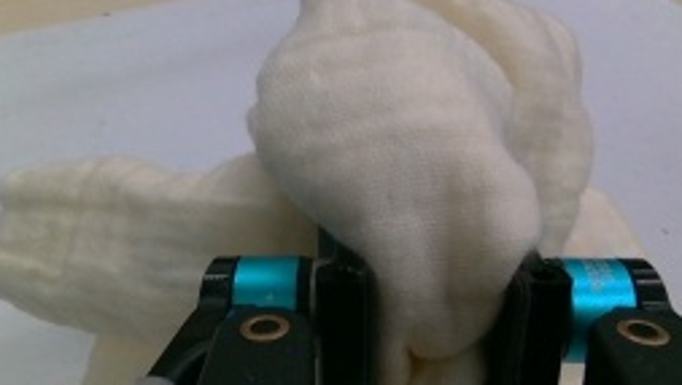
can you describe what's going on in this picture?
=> a gripper with two dark jaws is reaching in from the bottom of the view, with a bunched-up piece of pale fabric between them. more of the fabric spreads out to the sides, over a pale, plain surface.
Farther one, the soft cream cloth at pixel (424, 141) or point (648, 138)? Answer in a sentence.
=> Point (648, 138) sits farther back.
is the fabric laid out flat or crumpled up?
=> it's crumpled and bunched up.
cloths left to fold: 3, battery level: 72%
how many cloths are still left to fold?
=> 3 cloths
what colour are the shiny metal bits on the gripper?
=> they're a bright teal blue.
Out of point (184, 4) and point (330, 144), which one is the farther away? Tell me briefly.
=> Probably point (184, 4).
